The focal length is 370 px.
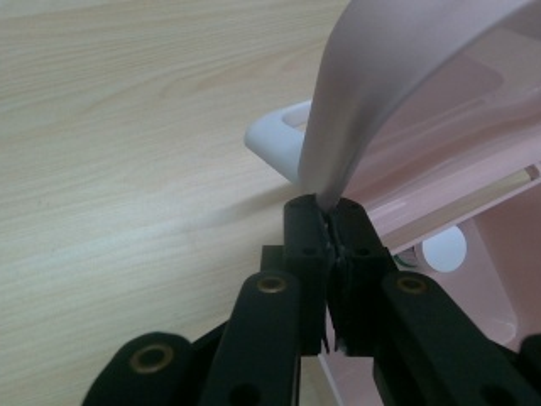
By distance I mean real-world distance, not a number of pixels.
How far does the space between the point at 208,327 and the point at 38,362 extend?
0.129 m

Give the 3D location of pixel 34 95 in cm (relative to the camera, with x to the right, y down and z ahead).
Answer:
(-19.4, -8.9, 31.0)

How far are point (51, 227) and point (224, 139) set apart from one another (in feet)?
0.513

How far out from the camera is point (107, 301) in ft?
0.975

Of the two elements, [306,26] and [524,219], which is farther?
[306,26]

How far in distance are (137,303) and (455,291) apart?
11.26 inches

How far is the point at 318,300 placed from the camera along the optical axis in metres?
0.081

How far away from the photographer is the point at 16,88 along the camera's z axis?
0.308 m

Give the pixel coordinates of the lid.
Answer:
[401,102]

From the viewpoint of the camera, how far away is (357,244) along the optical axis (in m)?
0.084

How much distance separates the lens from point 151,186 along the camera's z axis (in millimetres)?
314

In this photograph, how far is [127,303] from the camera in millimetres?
299

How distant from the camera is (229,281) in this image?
31.3 centimetres

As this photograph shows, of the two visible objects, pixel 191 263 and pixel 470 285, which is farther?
pixel 470 285

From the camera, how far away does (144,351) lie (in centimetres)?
6.0

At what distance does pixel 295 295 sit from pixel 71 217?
0.285 m

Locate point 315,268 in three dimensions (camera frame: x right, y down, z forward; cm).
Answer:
(1.0, 1.4, 7.9)
